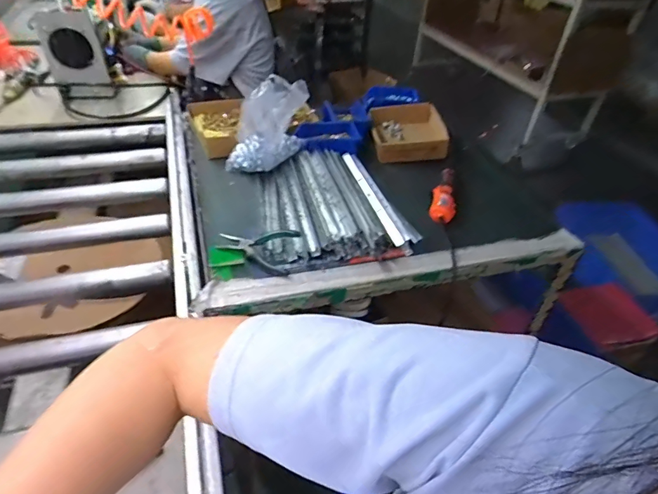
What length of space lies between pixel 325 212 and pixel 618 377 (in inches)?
26.45

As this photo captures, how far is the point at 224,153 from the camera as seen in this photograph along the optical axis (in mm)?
1045

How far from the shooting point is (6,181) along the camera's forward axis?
3.405ft

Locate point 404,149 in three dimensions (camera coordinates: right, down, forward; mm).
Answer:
(190, -245, 1102)

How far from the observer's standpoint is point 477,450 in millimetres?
186

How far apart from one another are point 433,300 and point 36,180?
3.479 feet

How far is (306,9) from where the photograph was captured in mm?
2461

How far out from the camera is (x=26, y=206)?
1.01 metres

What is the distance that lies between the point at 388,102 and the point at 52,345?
1031 millimetres

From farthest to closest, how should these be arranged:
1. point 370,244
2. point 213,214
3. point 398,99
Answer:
point 398,99 → point 213,214 → point 370,244

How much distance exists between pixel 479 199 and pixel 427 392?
108.1 cm

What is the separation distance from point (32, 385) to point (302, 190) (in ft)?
2.13

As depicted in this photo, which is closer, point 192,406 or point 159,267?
point 192,406

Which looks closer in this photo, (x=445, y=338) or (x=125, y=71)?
(x=445, y=338)

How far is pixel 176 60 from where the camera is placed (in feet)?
4.53

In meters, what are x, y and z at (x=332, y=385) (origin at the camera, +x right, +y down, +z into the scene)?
(0.002, 0.072, 0.228)

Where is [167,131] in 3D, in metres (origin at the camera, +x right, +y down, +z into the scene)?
(-0.450, -0.323, 1.225)

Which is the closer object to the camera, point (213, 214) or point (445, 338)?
point (445, 338)

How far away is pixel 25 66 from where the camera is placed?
1.38 metres

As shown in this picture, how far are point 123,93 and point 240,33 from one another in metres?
0.41

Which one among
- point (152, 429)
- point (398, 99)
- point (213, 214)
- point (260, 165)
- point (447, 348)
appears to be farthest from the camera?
point (398, 99)

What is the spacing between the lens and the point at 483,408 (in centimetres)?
18.7

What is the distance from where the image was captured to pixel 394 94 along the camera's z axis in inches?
50.23
